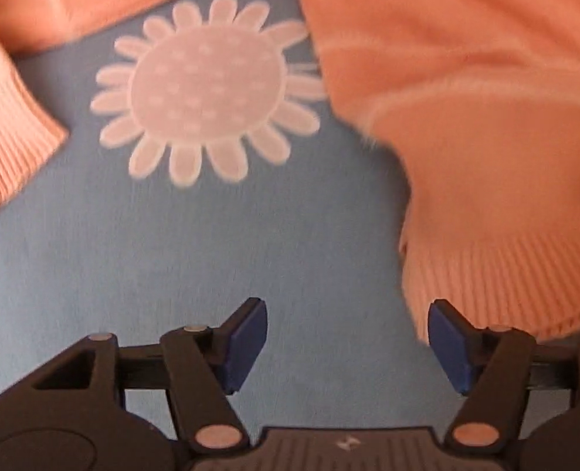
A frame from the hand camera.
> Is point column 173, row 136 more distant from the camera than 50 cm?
No
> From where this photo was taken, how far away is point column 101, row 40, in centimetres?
26.1 cm
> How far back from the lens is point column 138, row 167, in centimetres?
24.0 cm
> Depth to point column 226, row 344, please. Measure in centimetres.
10.3 cm
